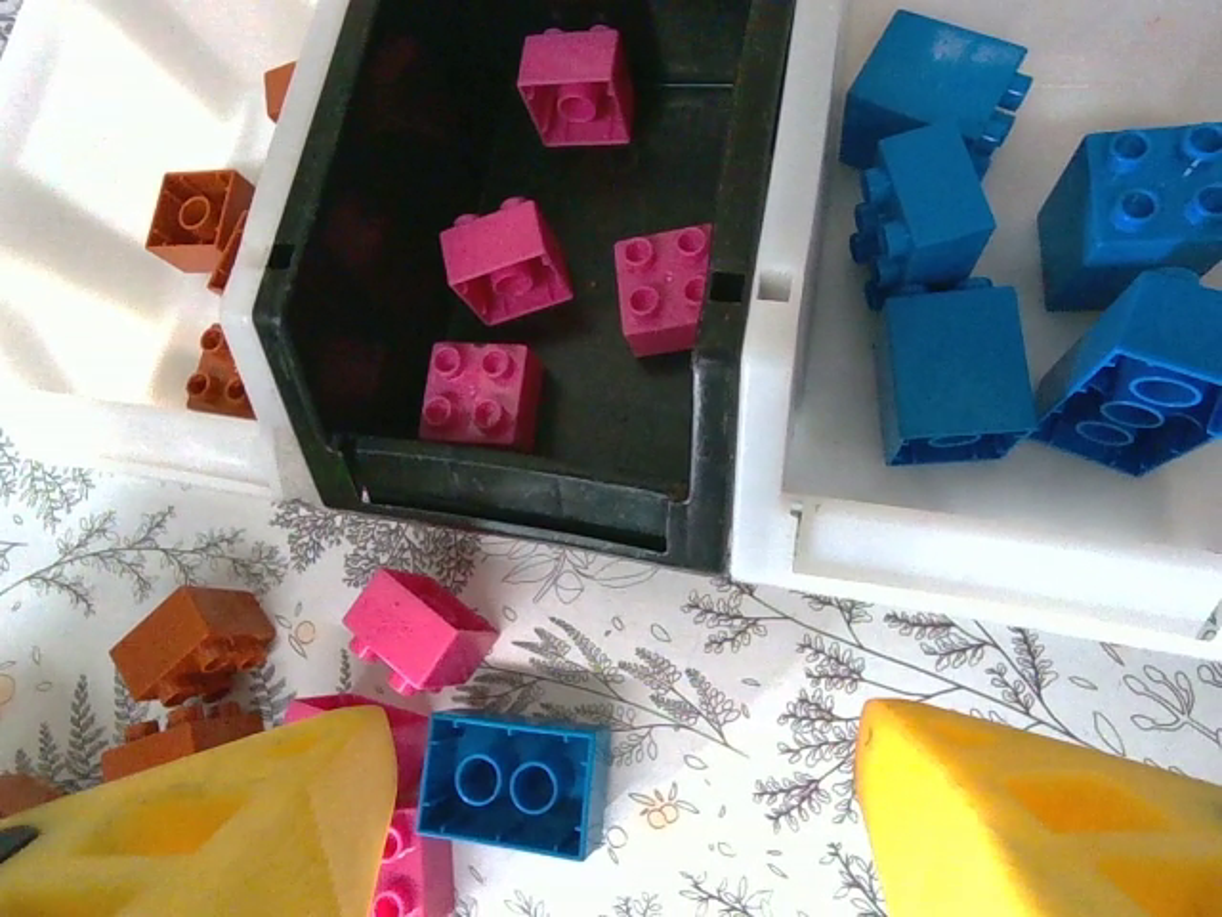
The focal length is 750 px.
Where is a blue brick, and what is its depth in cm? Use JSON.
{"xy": [1131, 400], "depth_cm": 16.6}
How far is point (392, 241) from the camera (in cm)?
21.9
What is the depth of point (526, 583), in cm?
23.4
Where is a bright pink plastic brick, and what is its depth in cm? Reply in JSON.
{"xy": [659, 268], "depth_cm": 22.4}
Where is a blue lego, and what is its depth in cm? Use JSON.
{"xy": [510, 782], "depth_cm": 19.7}
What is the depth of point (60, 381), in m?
0.25
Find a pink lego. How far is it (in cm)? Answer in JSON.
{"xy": [503, 256], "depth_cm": 22.3}
